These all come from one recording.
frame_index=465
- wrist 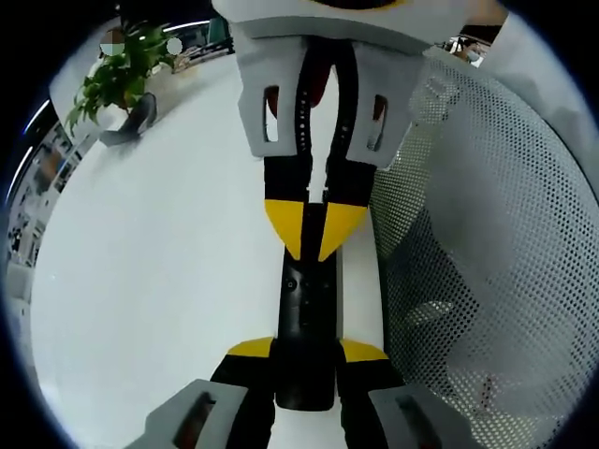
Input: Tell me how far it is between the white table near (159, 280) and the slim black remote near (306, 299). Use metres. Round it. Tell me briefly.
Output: Around 0.14 m.
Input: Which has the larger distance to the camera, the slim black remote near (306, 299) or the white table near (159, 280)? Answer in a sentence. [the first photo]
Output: My answer is the white table.
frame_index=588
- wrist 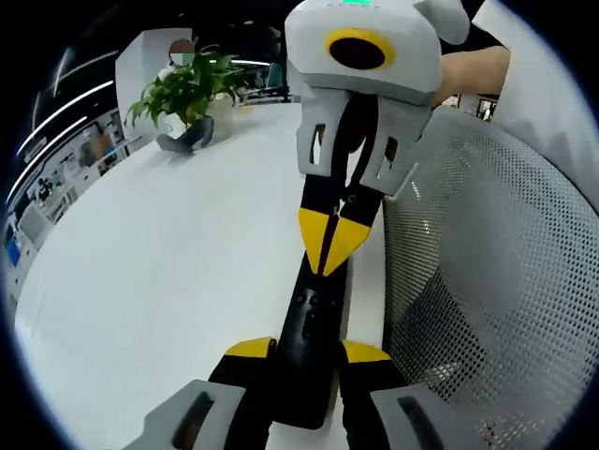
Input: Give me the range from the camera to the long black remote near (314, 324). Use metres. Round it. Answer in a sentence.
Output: The depth is 0.11 m.
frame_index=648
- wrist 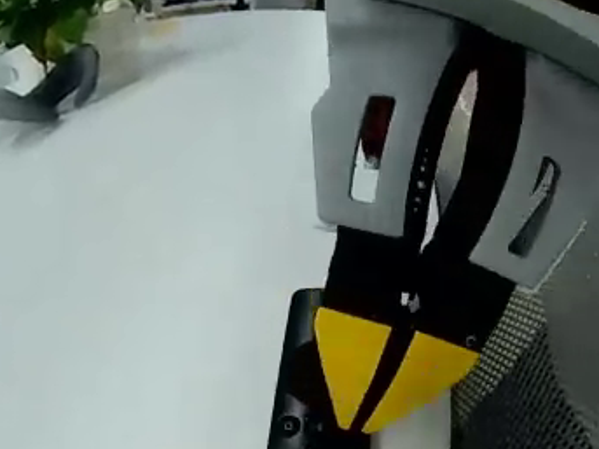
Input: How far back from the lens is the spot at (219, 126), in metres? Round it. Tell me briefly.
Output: Depth: 0.34 m.
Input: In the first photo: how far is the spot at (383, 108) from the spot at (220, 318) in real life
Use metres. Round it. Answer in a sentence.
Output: I'd say 0.17 m.
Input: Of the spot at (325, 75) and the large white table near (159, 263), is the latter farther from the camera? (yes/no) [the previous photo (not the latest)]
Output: yes
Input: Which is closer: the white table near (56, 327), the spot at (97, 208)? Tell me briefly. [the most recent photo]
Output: Looks like the white table near (56, 327).
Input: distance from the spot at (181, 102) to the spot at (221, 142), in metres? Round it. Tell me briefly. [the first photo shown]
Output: ~0.34 m
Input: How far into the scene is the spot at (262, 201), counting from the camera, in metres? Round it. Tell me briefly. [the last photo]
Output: About 0.24 m from the camera.
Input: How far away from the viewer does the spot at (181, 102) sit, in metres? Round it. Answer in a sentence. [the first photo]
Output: The camera is 0.34 m from the spot at (181, 102).
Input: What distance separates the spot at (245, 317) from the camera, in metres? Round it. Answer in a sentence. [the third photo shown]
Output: I'd say 0.17 m.
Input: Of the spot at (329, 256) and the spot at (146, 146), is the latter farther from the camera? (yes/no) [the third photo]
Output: yes
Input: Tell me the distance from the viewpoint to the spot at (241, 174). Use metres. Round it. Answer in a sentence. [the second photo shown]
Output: It's about 0.30 m away.
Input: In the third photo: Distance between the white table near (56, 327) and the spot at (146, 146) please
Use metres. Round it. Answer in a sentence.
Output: The distance is about 0.20 m.
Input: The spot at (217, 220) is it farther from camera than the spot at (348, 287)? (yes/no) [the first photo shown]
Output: yes
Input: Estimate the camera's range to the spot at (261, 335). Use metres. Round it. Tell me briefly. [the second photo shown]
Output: Somewhere near 0.13 m.
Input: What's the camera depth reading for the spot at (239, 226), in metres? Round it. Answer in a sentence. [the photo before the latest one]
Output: The camera is 0.21 m from the spot at (239, 226).
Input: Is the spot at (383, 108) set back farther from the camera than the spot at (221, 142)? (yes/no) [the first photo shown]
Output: no
